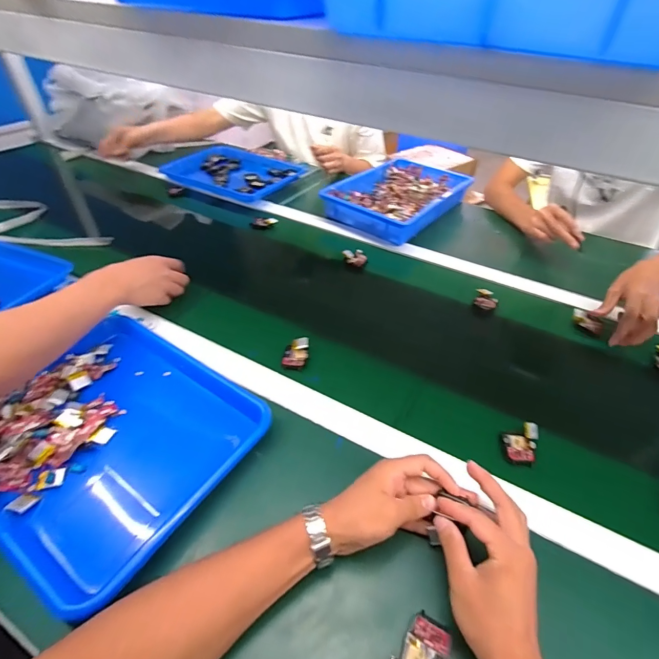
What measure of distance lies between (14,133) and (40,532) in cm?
167.6

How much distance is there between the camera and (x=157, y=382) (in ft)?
1.79

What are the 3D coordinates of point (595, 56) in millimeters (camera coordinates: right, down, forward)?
(136, -139, 170)

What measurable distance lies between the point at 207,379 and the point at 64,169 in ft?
3.60

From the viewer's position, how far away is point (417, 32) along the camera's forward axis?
0.20 meters

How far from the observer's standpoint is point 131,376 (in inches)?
21.79

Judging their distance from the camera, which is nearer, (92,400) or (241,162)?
(92,400)

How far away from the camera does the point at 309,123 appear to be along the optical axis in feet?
3.56

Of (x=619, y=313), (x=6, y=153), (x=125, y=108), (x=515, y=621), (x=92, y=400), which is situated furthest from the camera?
(x=6, y=153)

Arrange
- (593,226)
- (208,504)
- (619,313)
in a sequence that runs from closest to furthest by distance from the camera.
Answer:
(208,504), (619,313), (593,226)

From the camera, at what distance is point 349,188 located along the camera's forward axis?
954 millimetres

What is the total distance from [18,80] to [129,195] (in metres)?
0.37

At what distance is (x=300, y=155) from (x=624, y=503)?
1.15m

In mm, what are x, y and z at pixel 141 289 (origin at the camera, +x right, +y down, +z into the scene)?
(-276, -64, 588)

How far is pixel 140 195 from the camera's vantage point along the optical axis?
1270mm

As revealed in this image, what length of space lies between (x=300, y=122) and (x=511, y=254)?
29.33 inches

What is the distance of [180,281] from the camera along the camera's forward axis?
0.66 meters

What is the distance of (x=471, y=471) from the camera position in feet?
1.27

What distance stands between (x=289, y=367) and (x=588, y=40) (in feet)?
1.59

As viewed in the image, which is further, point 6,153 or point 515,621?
point 6,153

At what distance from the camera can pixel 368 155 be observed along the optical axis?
3.634ft

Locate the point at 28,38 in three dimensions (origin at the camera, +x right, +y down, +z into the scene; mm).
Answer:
(-315, -310, 412)

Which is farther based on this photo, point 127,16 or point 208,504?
point 208,504
